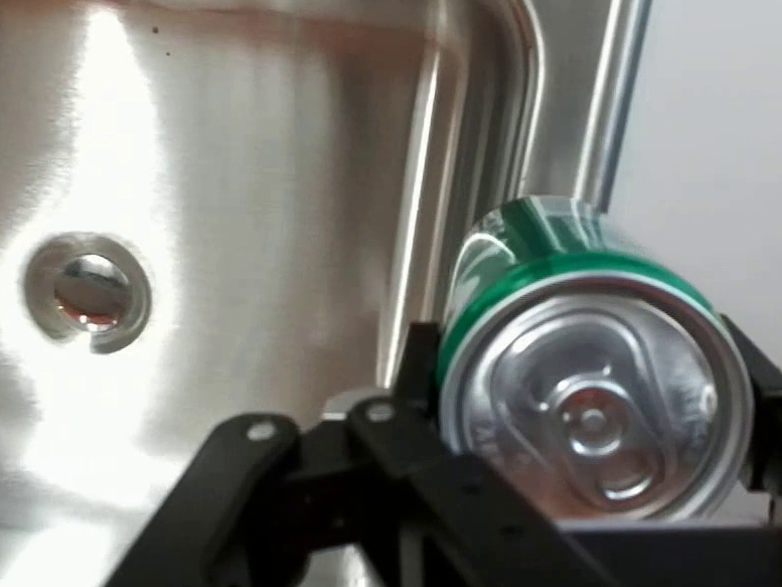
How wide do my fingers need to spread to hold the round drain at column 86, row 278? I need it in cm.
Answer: Somewhere near 6.7 cm.
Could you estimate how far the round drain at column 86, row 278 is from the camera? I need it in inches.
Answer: Roughly 15.5 in from the viewpoint.
